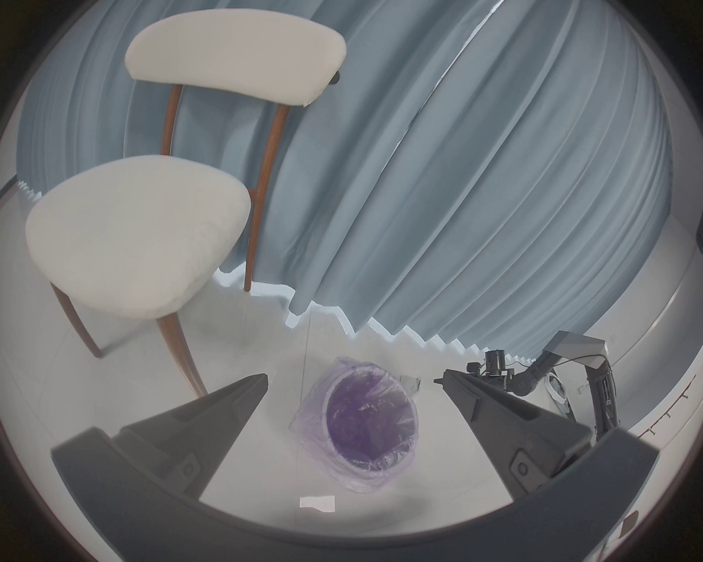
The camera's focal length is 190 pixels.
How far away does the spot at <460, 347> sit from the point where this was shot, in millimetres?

1080 millimetres

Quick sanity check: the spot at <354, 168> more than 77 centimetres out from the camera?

no

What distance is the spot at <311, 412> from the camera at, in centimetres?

32.3 centimetres

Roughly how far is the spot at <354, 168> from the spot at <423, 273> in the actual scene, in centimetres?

43.5 centimetres

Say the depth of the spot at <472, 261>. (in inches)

25.9 inches

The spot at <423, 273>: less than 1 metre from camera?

yes

